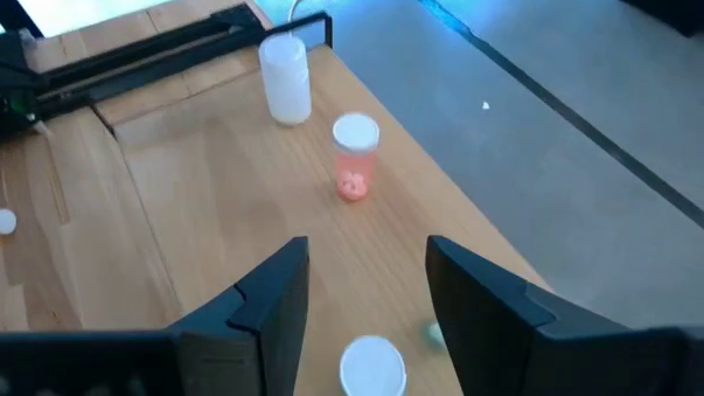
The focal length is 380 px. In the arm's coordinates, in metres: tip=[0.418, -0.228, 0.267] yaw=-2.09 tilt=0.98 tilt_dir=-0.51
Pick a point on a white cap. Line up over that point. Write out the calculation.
White cap: pixel (373, 367)
Where the gripper would land: (358, 350)
Offset right in the image ≈ 0.002 m
Offset up in the image ≈ -0.020 m
Image right, in the arm's axes = (cos(yaw), sin(yaw)) = (cos(-2.09), sin(-2.09)) = (-0.496, -0.868)
Image up, in the arm's axes = (-sin(yaw), cos(yaw)) = (0.868, -0.496)
Move = offset right × image right + offset up × image up = 0.002 × (-0.496, -0.868) + (-0.020) × (0.868, -0.496) = (-0.018, 0.008) m
Target = tip + move = (0.418, -0.228) + (-0.018, 0.008) = (0.400, -0.220) m
Length of the move = √((-0.018)² + 0.008²) = 0.01970 m
Lined up to begin with (within 0.02 m)? 0.01970 < 0.02, so yes
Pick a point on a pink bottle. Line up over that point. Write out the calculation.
Pink bottle: pixel (355, 126)
Where the gripper would land: (358, 350)
Offset right in the image ≈ -0.002 m
Offset up in the image ≈ 0.107 m
Image right, in the arm's axes = (cos(yaw), sin(yaw)) = (cos(-2.09), sin(-2.09)) = (-0.496, -0.868)
Image up, in the arm's axes = (-sin(yaw), cos(yaw)) = (0.868, -0.496)
Move = offset right × image right + offset up × image up = -0.002 × (-0.496, -0.868) + 0.107 × (0.868, -0.496) = (0.094, -0.051) m
Target = tip + move = (0.418, -0.228) + (0.094, -0.051) = (0.512, -0.279) m
Length of the move = √(0.094² + (-0.051)²) = 0.107 m
Lined up to begin with (within 0.02 m)? 0.107 ≥ 0.02, so no
